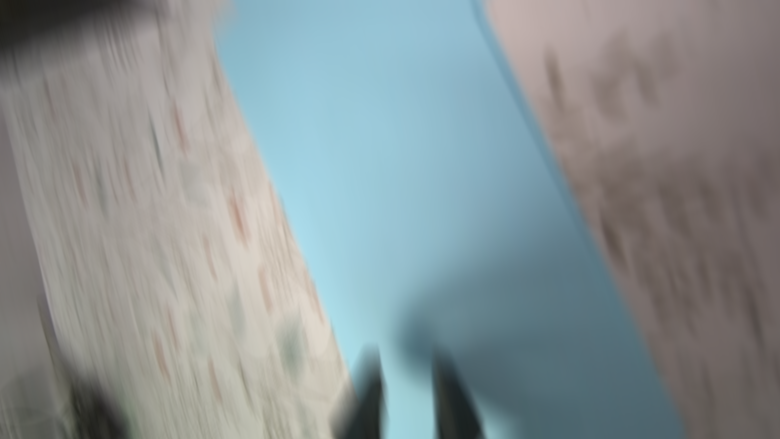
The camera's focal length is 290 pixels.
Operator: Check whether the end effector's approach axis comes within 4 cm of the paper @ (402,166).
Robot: no
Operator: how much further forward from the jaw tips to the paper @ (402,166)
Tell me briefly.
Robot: Roughly 3 cm.
